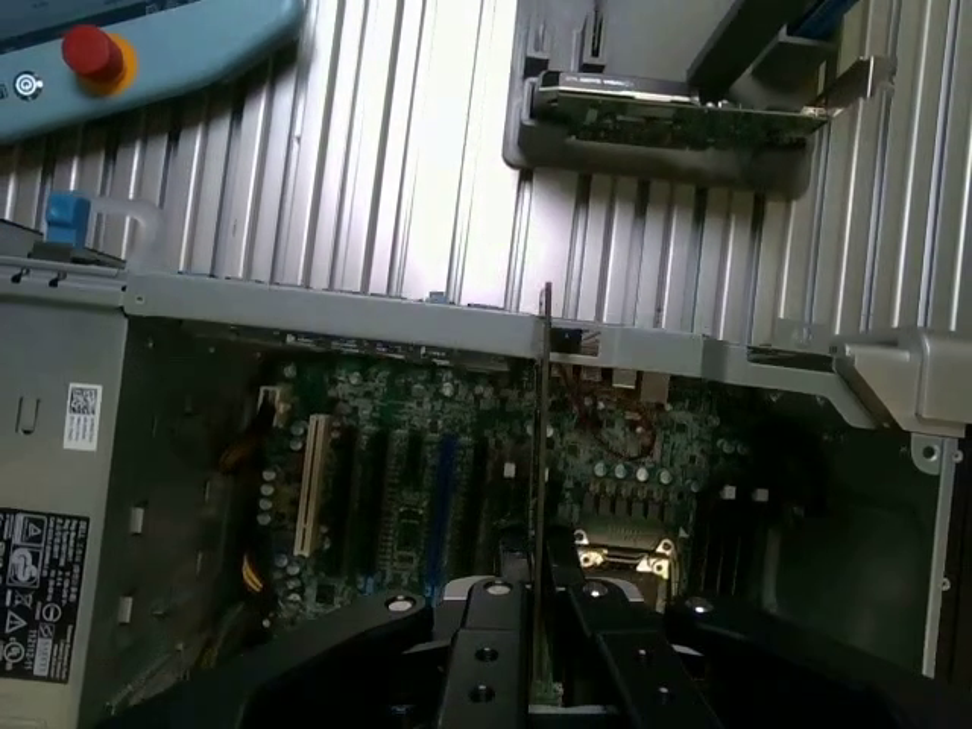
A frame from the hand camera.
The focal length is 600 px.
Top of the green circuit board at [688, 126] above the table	8cm.
